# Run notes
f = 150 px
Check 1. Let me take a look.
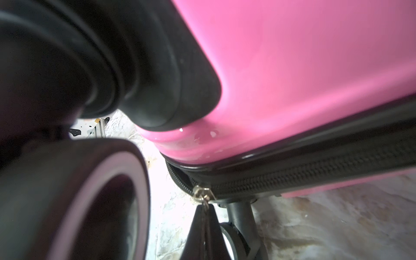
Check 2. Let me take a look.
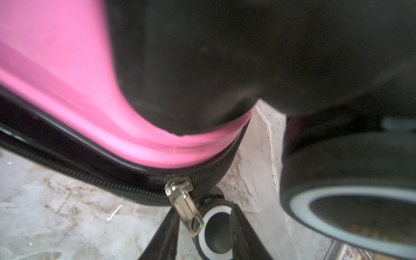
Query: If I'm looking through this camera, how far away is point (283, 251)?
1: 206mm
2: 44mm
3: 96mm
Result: 1
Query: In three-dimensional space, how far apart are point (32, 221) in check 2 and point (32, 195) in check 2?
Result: 22mm
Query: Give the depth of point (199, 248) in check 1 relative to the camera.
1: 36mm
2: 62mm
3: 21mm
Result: 2
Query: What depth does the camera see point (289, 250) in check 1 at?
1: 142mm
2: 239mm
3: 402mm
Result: 1
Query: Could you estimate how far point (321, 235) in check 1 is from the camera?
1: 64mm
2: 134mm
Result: 2
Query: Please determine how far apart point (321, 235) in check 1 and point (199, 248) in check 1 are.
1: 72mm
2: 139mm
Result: 2
